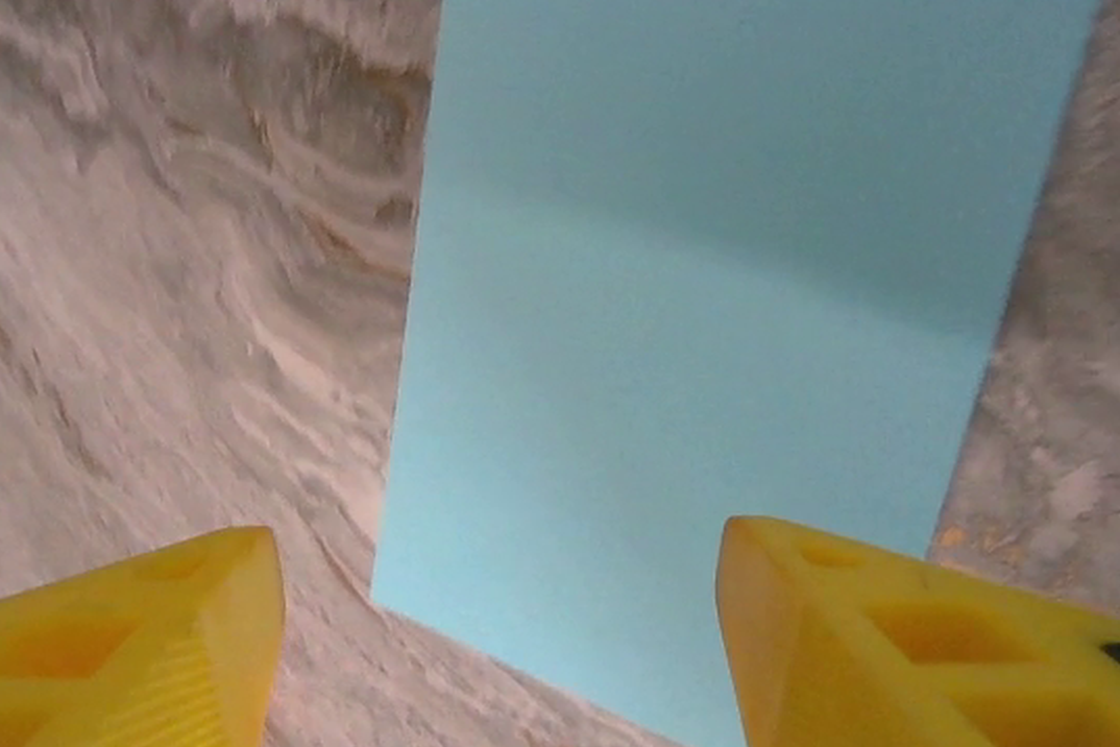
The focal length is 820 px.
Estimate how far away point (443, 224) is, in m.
0.169
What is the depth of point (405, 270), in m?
0.175
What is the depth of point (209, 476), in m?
0.214
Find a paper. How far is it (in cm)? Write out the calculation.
Location: (741, 211)
Edges: (424, 181), (1017, 264)
Size in the image = sqrt((1017 - 424)^2 + (264 - 181)^2) = 599 px
Real size ≈ 10.6 cm
Depth = focal length * real size / size in the image = 820 * 10.6 / 599 = 14.5 cm
